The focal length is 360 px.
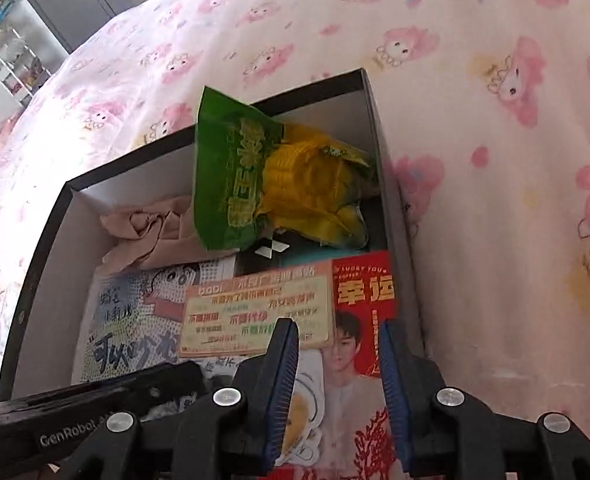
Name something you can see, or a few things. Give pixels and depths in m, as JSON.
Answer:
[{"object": "red poster", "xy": [365, 320], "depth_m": 0.189}, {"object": "orange card", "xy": [257, 312], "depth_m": 0.219}, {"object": "pink cartoon blanket", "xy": [575, 127], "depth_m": 0.184}]

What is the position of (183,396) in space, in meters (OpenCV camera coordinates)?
(-0.066, 0.089, 0.185)

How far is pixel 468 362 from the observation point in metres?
0.176

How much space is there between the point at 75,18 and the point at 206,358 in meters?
2.959

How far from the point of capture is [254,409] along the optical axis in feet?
0.257

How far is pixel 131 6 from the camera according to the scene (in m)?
1.922

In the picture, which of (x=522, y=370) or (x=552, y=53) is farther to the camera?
(x=552, y=53)

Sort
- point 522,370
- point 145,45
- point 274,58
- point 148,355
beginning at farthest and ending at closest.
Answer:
point 145,45 > point 274,58 > point 148,355 > point 522,370

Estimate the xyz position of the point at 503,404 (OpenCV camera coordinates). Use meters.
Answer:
(0.110, 0.090, 0.156)

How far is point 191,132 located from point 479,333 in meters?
0.235

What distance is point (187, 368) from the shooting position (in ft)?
0.655

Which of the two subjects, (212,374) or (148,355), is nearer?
(212,374)

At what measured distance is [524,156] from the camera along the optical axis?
211 mm

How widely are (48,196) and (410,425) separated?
2.049ft

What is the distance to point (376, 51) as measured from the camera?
13.99 inches

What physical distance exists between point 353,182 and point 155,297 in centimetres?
17.2

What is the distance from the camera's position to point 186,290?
10.00 inches

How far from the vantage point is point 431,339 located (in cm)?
19.2
